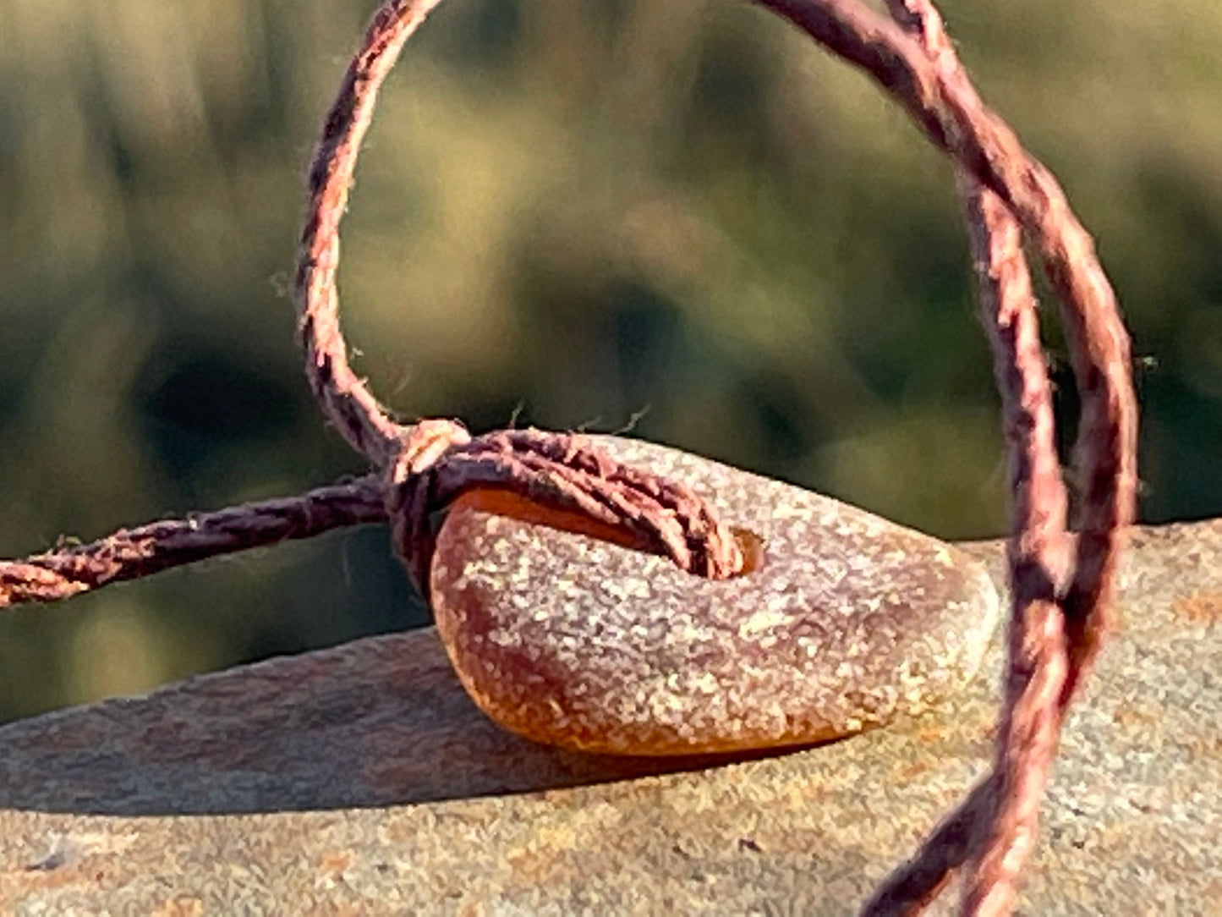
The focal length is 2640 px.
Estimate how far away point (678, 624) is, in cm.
10.4
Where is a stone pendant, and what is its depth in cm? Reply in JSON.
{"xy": [709, 637], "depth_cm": 10.4}
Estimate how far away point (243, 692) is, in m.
0.117
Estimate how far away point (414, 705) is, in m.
0.114
